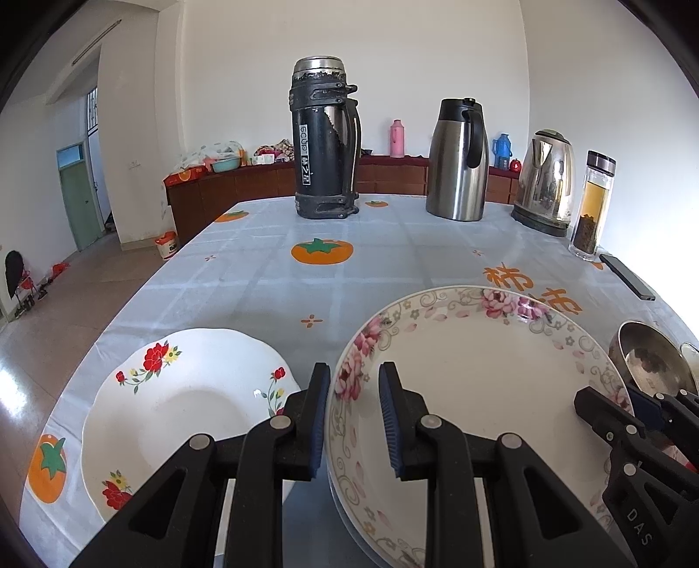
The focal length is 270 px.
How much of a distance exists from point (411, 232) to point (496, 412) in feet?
1.197

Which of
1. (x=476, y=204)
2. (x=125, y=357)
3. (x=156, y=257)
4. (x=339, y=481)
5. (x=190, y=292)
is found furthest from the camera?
(x=156, y=257)

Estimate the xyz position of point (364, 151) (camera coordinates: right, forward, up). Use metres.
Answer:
(0.102, 2.140, 1.333)

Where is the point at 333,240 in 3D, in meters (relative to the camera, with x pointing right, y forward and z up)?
(-0.031, 0.414, 0.095)

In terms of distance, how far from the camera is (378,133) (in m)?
2.108

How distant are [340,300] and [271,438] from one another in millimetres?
216

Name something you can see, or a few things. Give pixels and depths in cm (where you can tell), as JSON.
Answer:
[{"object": "glass tea bottle", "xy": [594, 205]}, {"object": "black thermos", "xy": [323, 140], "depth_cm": 42.2}, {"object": "steel carafe", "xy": [458, 161], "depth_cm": 44.3}, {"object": "phone", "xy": [627, 275]}, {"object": "kettle", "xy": [546, 178], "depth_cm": 44.4}, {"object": "steel bowl", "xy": [647, 353]}]

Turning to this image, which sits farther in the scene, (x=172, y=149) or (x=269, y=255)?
(x=172, y=149)

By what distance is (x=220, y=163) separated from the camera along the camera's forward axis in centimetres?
200.3

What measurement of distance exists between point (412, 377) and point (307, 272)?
0.726ft

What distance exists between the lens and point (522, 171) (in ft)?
1.623

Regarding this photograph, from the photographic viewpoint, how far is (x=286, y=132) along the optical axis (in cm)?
212.3

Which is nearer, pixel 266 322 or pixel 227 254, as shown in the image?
pixel 266 322

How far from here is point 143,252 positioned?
101.73 inches

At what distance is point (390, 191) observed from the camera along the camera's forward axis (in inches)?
81.58

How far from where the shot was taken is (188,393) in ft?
0.562

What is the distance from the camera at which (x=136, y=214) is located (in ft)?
8.167

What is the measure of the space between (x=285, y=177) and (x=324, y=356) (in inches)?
83.96
